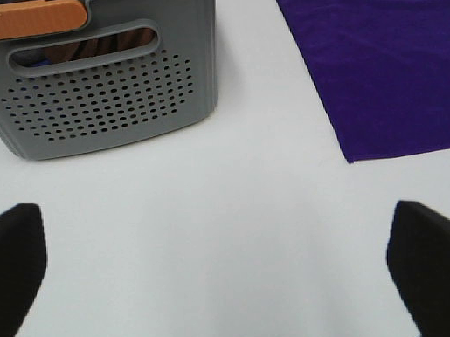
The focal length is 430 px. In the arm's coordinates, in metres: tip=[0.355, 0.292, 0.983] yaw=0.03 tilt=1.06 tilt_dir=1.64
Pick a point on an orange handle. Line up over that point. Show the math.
Orange handle: pixel (10, 21)
Where the gripper would land: below the image
Offset right in the image ≈ -0.148 m
Offset up in the image ≈ 0.197 m
Image right, in the arm's axes = (cos(yaw), sin(yaw)) = (cos(0.03), sin(0.03)) = (1.000, 0.030)
Image up, in the arm's axes = (-sin(yaw), cos(yaw)) = (-0.030, 1.000)
Move = offset right · image right + offset up · image up = -0.148 · (1.000, 0.030) + 0.197 · (-0.030, 1.000) = (-0.154, 0.193) m
New position = tip + move = (0.355, 0.292) + (-0.154, 0.193) = (0.201, 0.485) m
Length of the move = √((-0.154)² + 0.193²) = 0.247 m
Lined up before the move (within 0.02 m)? 0.247 ≥ 0.02, so no
